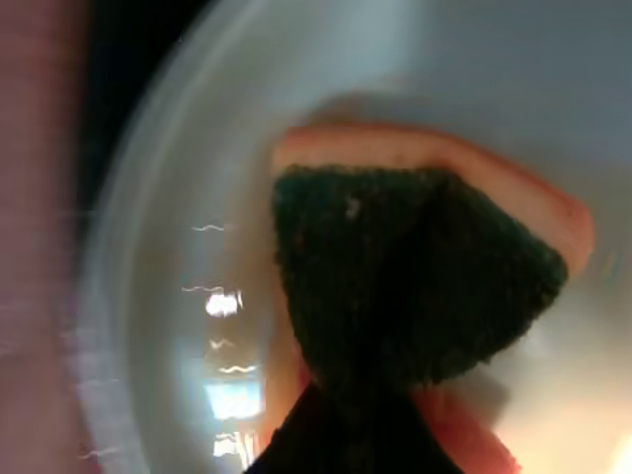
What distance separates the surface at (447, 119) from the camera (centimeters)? 9.3
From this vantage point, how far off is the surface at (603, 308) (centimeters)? 9.5
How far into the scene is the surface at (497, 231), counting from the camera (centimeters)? 9.2
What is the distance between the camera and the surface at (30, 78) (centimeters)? 9.6
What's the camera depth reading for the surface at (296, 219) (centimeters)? 9.4
